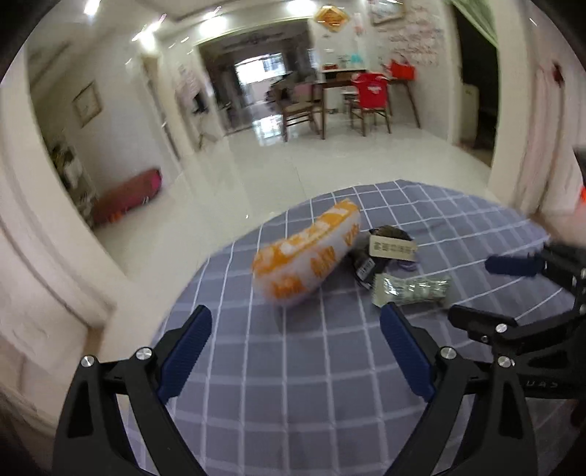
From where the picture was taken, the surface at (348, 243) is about 0.184 metres away.
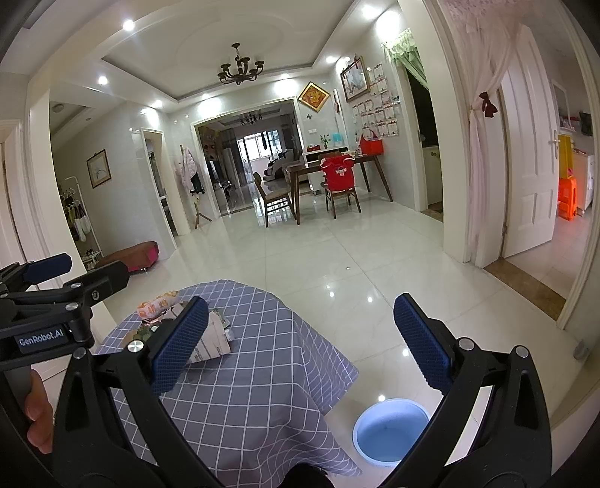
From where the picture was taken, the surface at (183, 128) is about 3.746 metres away.
